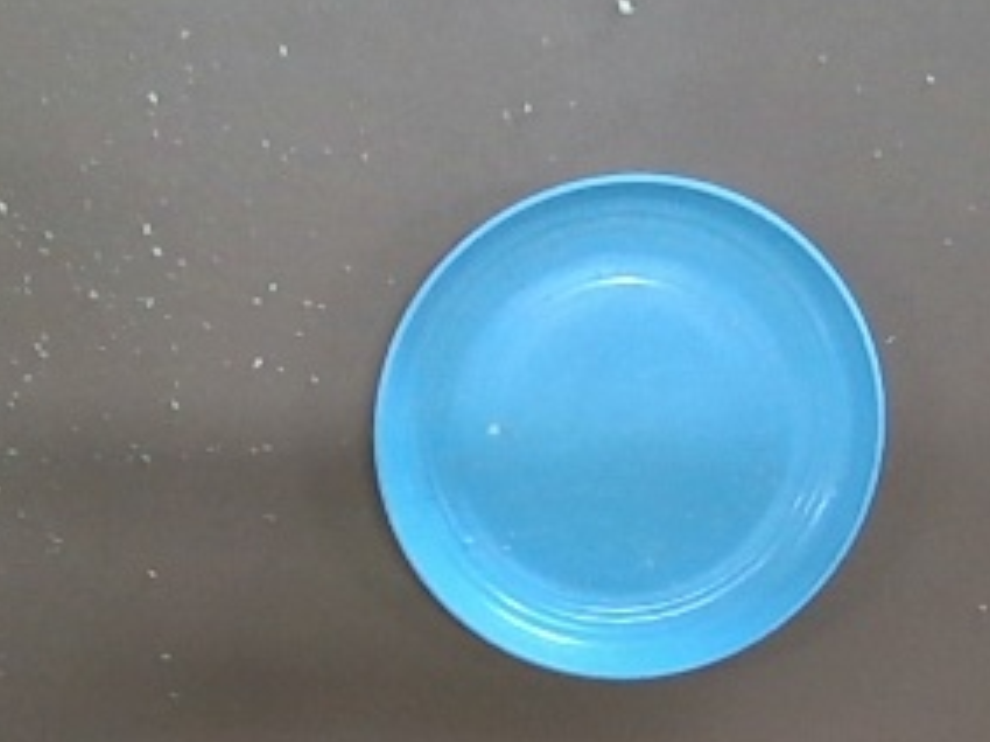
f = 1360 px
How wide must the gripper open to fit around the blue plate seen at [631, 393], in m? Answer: 0.197 m
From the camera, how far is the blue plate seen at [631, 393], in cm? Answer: 53.5 cm
